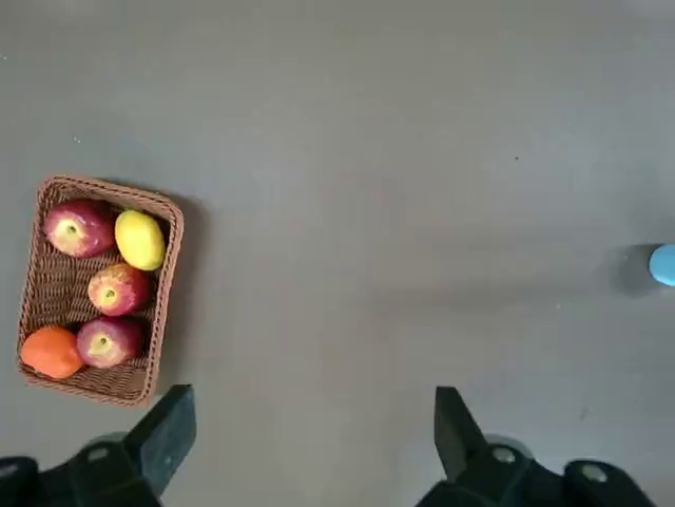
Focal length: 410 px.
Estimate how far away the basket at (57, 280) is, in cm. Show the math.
True size ≈ 30.1 cm
Opposite edges: (79, 394), (115, 184)
Size in pixels = sqrt((115 - 79)^2 + (394 - 184)^2) = 213 px
Depth = focal length * true size / size in pixels = 410 * 30.1 / 213 = 57.9 cm
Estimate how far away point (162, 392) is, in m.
0.63
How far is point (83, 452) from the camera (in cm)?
9.5
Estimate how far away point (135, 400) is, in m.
0.57
